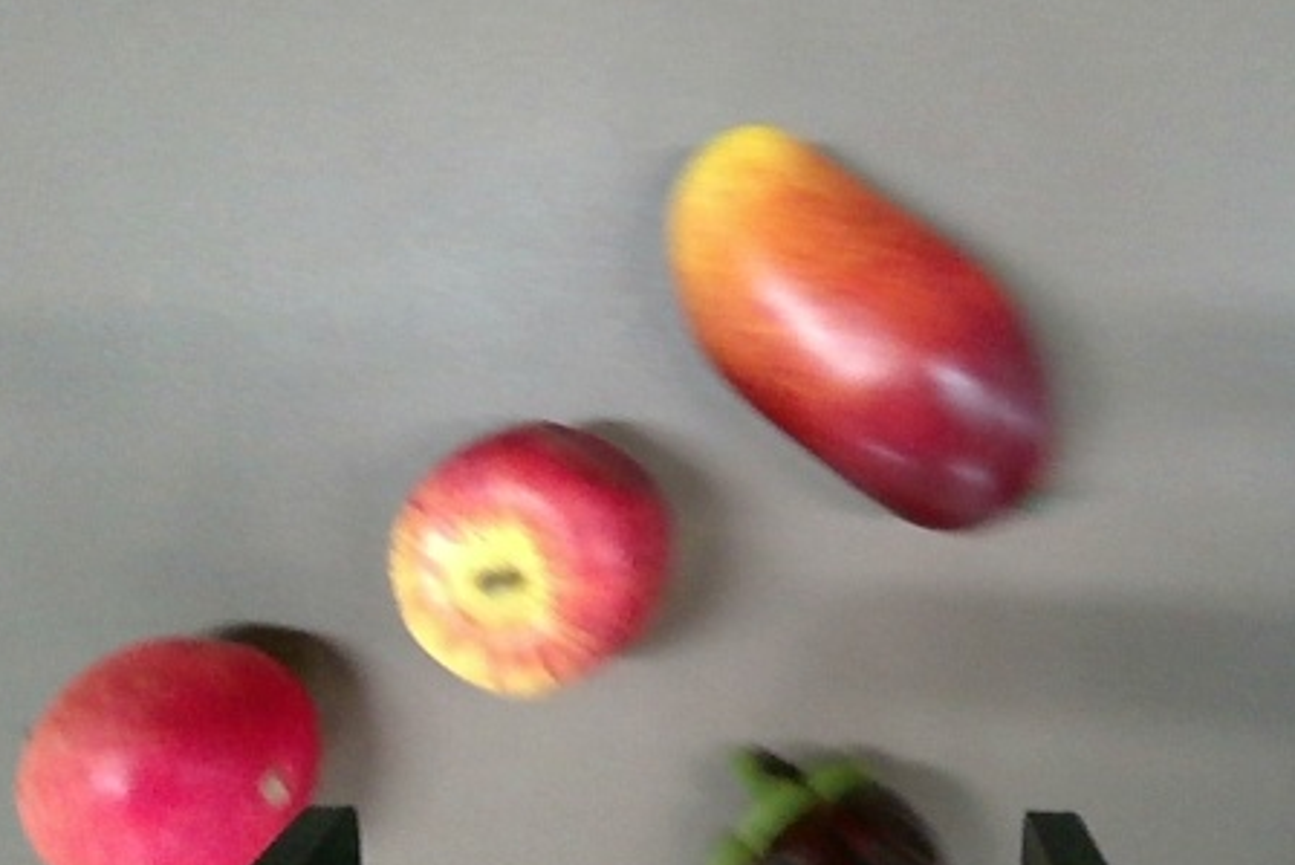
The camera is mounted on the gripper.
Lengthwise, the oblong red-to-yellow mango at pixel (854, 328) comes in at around 12 cm.
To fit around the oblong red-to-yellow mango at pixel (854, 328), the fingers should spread 6 cm.
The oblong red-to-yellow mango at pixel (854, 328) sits 26 cm from the camera.
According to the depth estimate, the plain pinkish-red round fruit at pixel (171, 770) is 30 cm from the camera.
